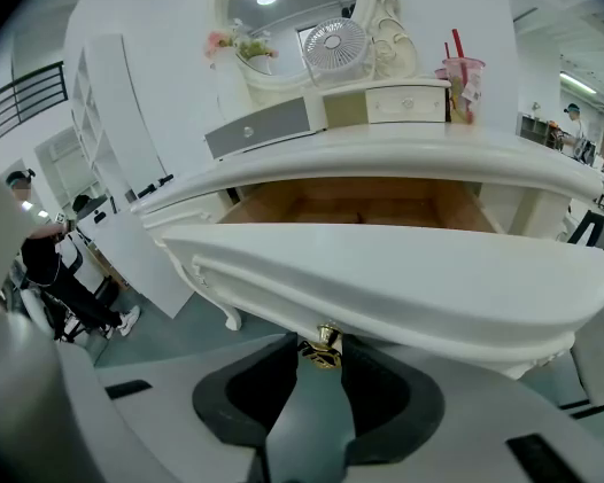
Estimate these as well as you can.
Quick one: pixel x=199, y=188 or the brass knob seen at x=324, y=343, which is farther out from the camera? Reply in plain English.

Of the two, the brass knob seen at x=324, y=343 and pixel x=199, y=188, the farther is pixel x=199, y=188.

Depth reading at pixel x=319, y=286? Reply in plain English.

From the lens, pixel x=319, y=286 is about 9.6 cm away.

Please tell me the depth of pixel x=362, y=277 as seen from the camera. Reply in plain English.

The camera's distance to pixel x=362, y=277 comes out to 8.3 cm.

